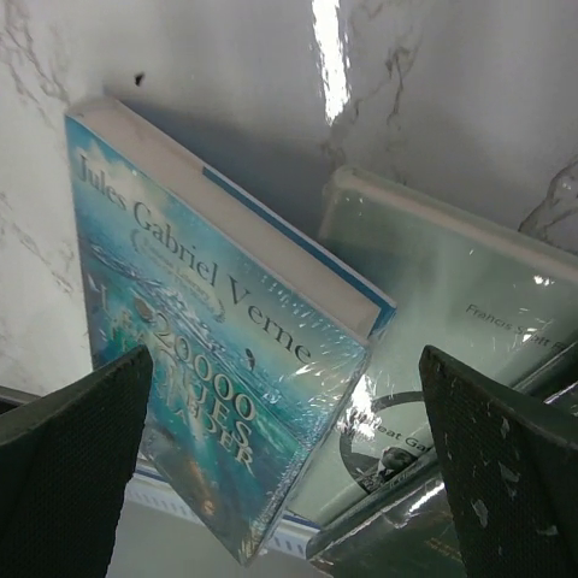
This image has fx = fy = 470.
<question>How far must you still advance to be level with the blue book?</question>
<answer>It's 0.5 inches.</answer>
